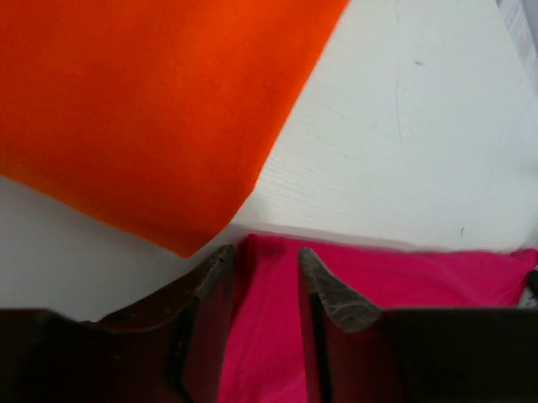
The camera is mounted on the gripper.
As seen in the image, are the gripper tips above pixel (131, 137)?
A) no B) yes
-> A) no
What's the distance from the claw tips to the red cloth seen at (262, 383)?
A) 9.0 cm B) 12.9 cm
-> A) 9.0 cm
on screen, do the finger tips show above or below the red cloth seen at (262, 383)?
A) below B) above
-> B) above
